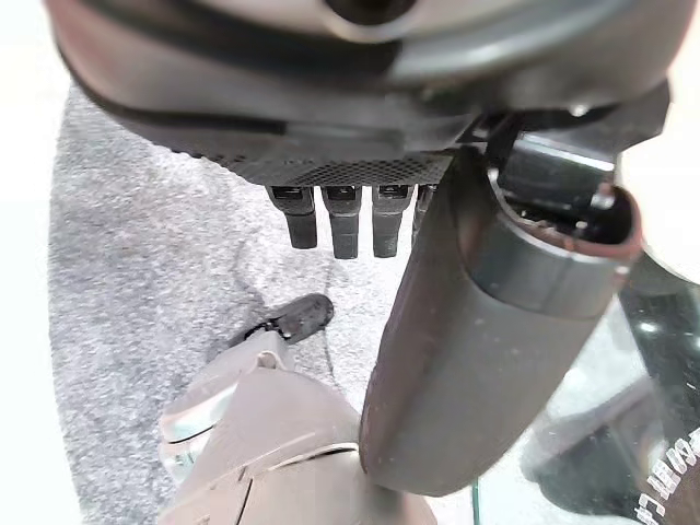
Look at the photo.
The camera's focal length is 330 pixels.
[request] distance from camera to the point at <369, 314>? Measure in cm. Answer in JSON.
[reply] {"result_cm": 61.6}
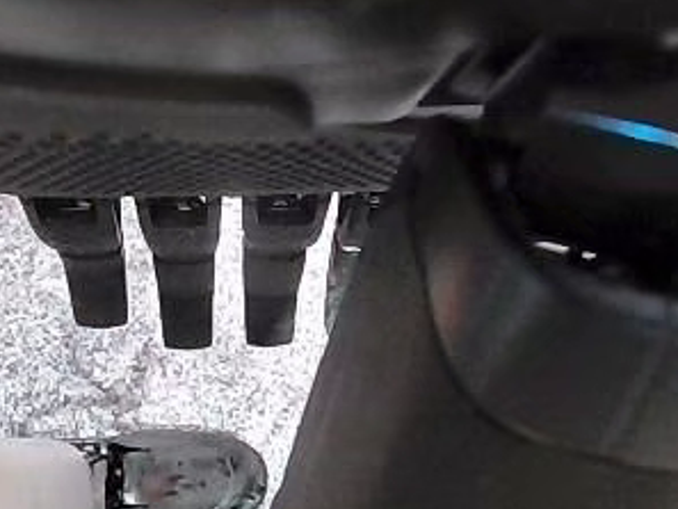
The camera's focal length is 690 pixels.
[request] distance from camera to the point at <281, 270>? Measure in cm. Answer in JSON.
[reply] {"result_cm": 17.8}
